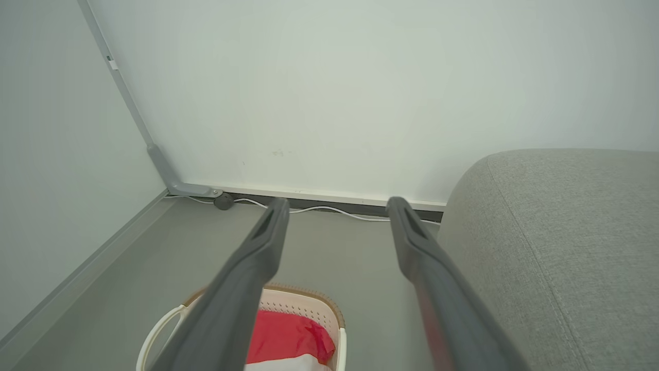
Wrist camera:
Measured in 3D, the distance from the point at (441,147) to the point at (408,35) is 24.6 cm.
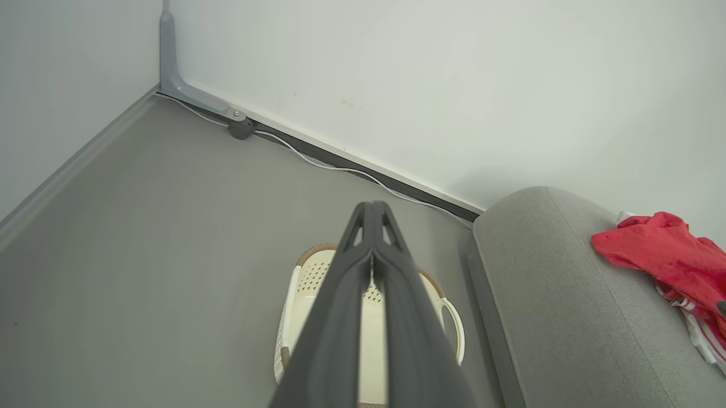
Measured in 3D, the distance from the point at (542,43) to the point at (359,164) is 47.0 cm.
